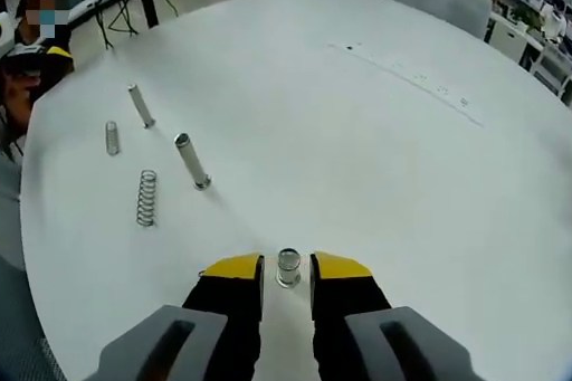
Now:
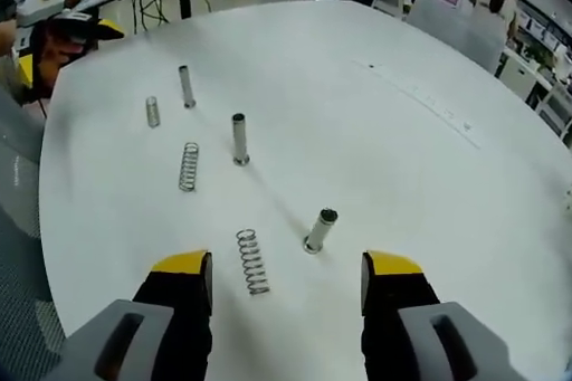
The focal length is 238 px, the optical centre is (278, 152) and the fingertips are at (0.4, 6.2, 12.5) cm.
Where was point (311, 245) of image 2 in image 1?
[282, 280]
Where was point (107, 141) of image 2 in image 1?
[73, 176]
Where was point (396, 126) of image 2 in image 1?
[383, 114]
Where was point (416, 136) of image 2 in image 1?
[407, 122]
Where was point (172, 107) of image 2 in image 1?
[131, 130]
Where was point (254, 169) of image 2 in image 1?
[216, 192]
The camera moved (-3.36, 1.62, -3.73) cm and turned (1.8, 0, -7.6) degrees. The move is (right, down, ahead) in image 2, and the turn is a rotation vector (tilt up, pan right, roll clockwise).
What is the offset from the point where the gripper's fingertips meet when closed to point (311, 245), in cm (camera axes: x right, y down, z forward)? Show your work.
Same point in image 1: (282, 280)
Lens distortion: large, but it mostly cancels out here
Without the rotation = (282, 280) rotated by (-1.8, 0, 7.6) degrees = (264, 289)
Disparity in x = 264 - 311 = -47 px
Pixels from centre = 264 - 278 = -14 px
Depth = (focal length * move right - pixels from centre * move ahead) / disparity = (238 * (-3.36) - (-14) * (-3.73)) / (-47) = (-799.68 - 52.22) / (-47) = -851.9 / (-47) = 18.1 cm
Right of the camera: about 2.6 cm
Down from the camera: about 7.5 cm
From the fingertips = (right, down, depth) - fingertips = (2.6, 7.5, 18.1) - (0.4, 6.2, 12.5) = (2.2, 1.3, 5.6) cm
Between the fingers? no
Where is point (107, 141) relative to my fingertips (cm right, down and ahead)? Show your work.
Same point in image 1: (73, 176)
Lens distortion: too large to triangulate
Depth by eye: about 24.5 cm
Right of the camera: about -21.7 cm
Down from the camera: about -1.5 cm
From the fingertips = (right, down, depth) - fingertips = (-21.7, -1.5, 24.5) - (0.4, 6.2, 12.5) = (-22.1, -7.7, 12.0) cm
Between the fingers? no
